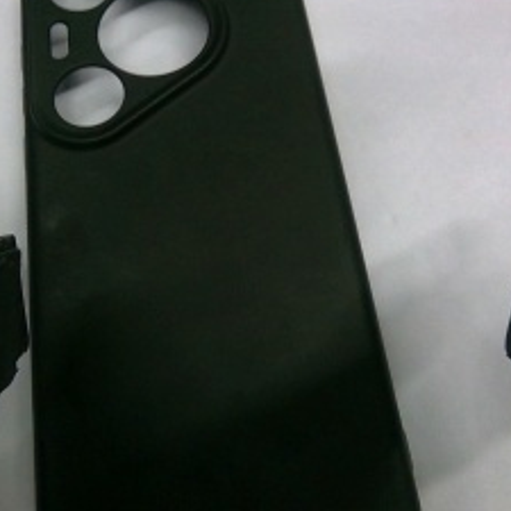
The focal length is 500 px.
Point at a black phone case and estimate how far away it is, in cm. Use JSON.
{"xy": [214, 394], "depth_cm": 10.5}
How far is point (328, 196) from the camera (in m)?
0.118
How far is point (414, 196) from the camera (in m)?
0.128
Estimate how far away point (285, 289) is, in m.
0.111
